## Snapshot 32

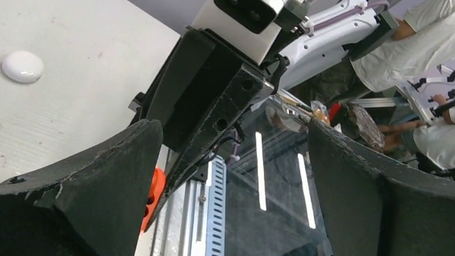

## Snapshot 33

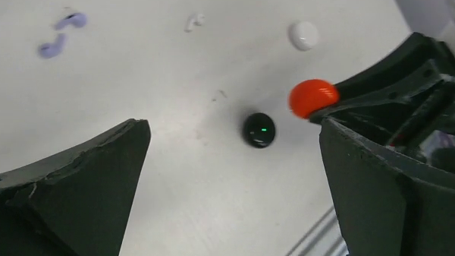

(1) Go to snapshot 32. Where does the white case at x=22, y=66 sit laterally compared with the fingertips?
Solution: For the white case at x=22, y=66: 29.7 cm left.
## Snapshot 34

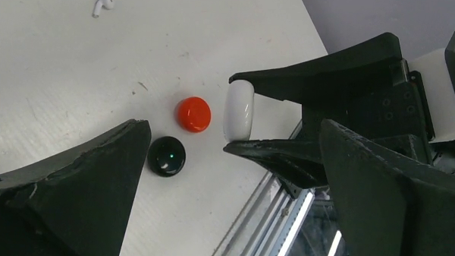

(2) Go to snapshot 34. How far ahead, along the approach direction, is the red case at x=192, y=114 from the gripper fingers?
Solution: 14.4 cm from the fingertips.
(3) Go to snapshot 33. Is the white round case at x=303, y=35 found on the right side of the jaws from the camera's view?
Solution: Yes.
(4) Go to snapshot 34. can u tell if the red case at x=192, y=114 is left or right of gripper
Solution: The red case at x=192, y=114? left.
